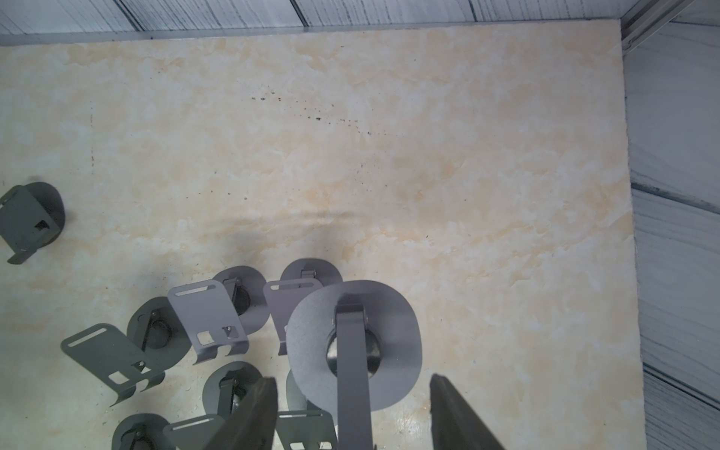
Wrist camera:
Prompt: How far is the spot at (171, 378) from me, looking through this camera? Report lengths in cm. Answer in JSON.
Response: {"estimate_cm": 32.2}

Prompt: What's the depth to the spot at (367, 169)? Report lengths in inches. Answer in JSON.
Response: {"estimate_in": 12.8}

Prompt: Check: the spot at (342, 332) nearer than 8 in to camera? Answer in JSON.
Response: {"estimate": true}

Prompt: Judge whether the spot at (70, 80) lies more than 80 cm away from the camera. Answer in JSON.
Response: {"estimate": false}

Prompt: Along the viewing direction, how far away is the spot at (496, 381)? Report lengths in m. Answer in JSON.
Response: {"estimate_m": 0.307}

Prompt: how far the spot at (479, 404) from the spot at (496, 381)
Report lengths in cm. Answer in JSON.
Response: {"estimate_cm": 3.4}

